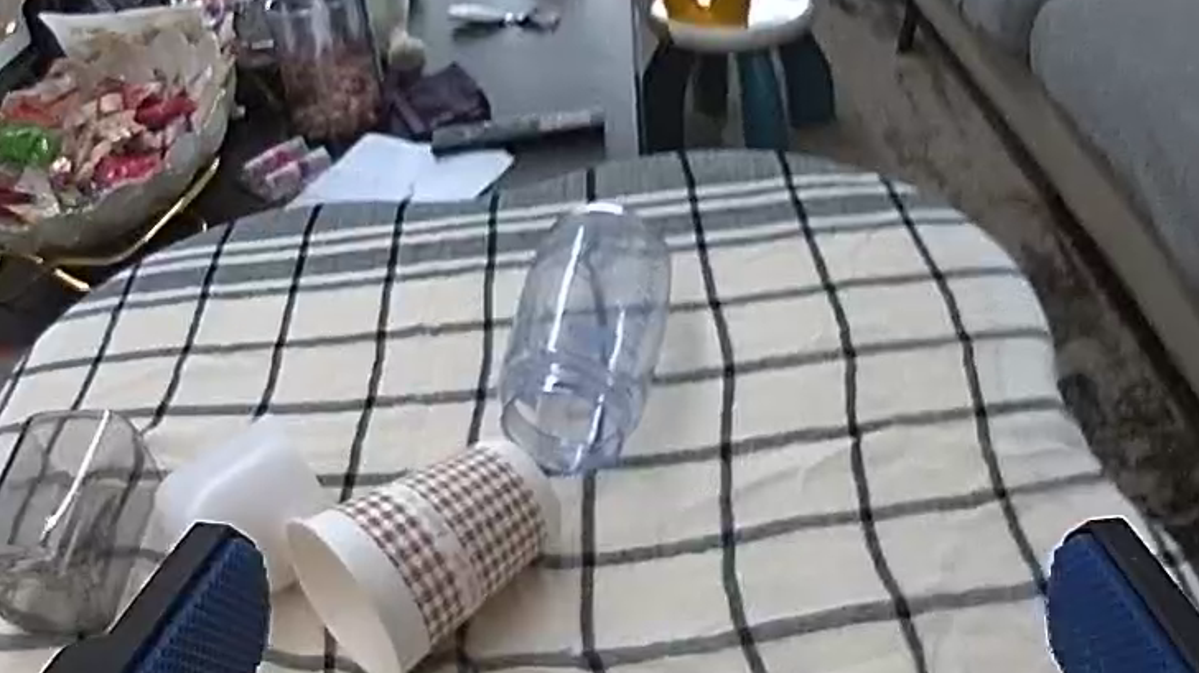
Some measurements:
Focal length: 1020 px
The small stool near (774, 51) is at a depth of 1.55 meters.
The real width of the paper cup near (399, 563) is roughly 0.06 meters.
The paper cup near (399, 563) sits 0.33 meters from the camera.
